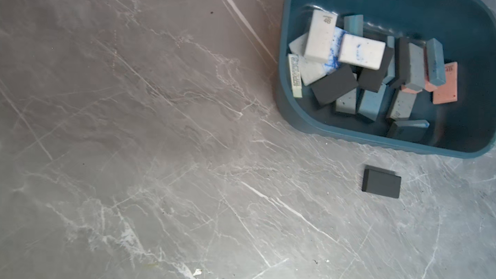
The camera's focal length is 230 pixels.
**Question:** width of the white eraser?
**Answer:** 25mm

